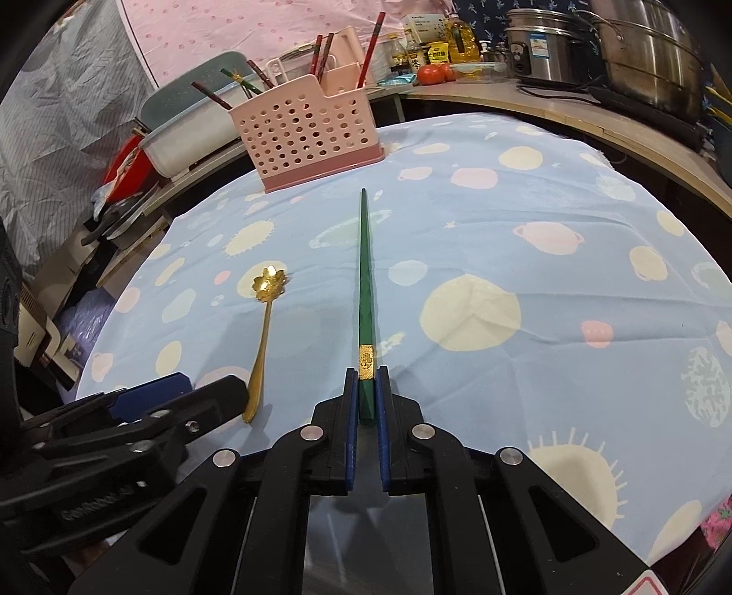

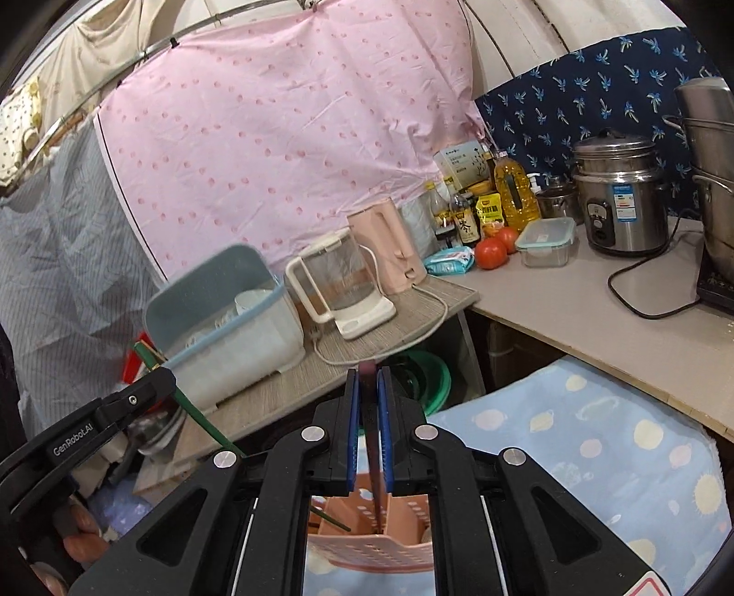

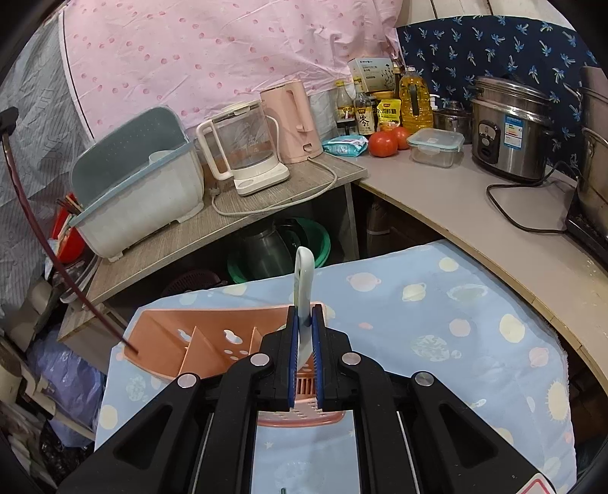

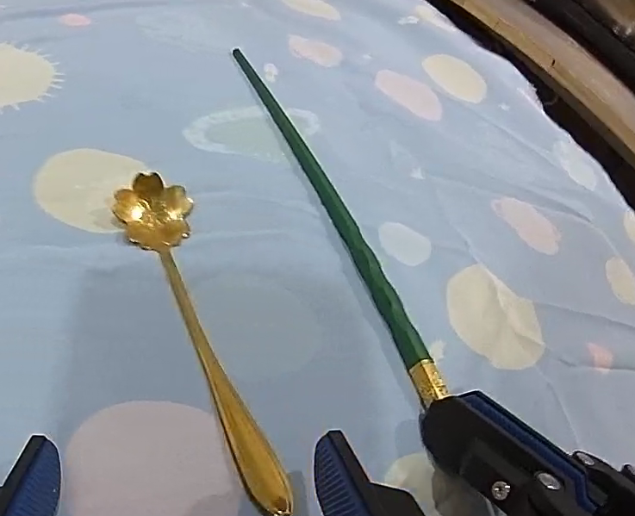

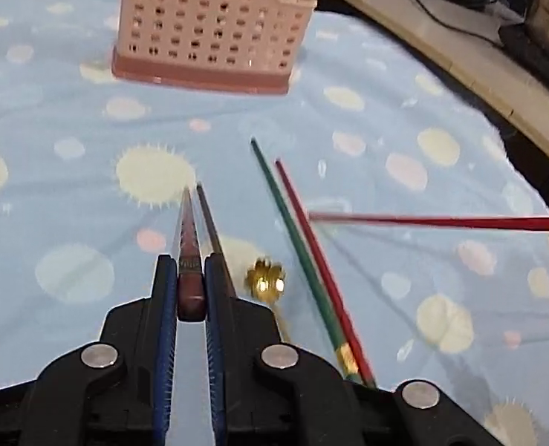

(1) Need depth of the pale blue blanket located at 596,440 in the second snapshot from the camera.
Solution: 239 millimeters.
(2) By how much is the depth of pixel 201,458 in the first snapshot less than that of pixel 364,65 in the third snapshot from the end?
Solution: 599 millimeters.
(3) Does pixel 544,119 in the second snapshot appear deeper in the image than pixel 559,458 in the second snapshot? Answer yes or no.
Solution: Yes.
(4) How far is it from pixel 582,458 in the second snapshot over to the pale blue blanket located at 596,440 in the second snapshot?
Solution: 32 millimeters.
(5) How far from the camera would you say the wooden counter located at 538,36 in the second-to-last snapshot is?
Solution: 526 millimeters.
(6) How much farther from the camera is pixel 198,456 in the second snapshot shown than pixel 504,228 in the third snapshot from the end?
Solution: 173 millimeters.
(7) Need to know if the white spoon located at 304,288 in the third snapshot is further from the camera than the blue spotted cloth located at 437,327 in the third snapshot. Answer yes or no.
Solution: No.
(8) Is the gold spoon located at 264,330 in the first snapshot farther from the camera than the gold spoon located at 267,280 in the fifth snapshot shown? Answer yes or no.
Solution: No.
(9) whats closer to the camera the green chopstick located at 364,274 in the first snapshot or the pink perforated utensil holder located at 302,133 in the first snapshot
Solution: The green chopstick.
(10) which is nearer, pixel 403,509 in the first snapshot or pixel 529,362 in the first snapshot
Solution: Pixel 403,509 in the first snapshot.
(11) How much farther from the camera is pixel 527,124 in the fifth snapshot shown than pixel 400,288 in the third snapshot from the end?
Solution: 235 millimeters.
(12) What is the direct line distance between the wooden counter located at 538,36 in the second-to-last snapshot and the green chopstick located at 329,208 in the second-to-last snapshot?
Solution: 460 millimeters.
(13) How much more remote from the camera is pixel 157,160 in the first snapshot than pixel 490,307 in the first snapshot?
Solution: 416 millimeters.
